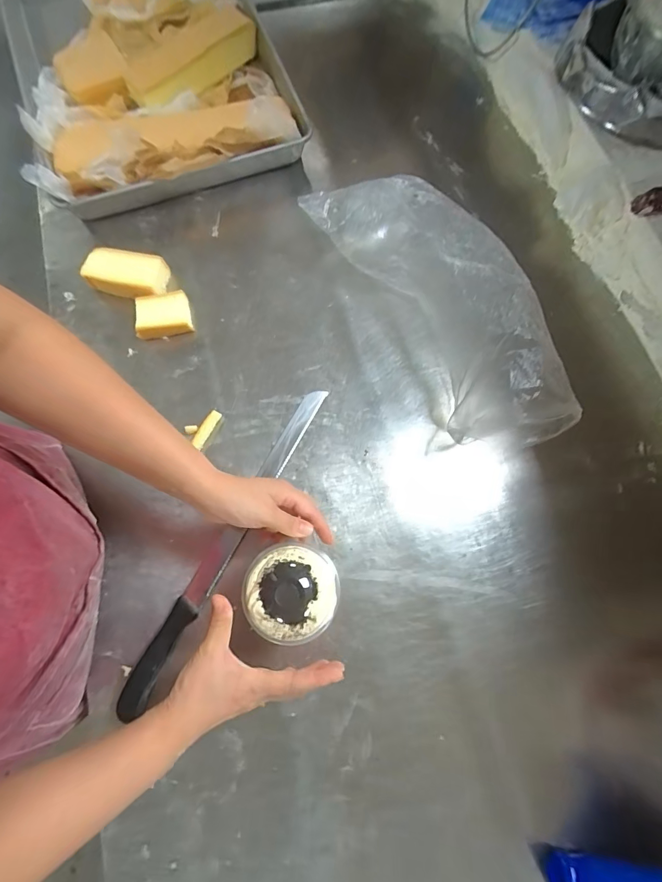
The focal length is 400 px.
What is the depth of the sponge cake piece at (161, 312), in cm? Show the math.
Edges: (134, 324), (191, 313)
True span ≈ 8.1 cm
Apparent span = √((191 - 134)² + (324 - 313)²) = 58 px
Distance from the camera = focal length × true span / apparent span = 400 × 8.1 / 58 = 55.9 cm
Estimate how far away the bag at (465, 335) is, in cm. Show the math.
Edges: (378, 178), (531, 446)
True span ≈ 38.8 cm
Apparent span = √((531 - 378)² + (446 - 178)²) = 309 px
Distance from the camera = focal length × true span / apparent span = 400 × 38.8 / 309 = 50.2 cm
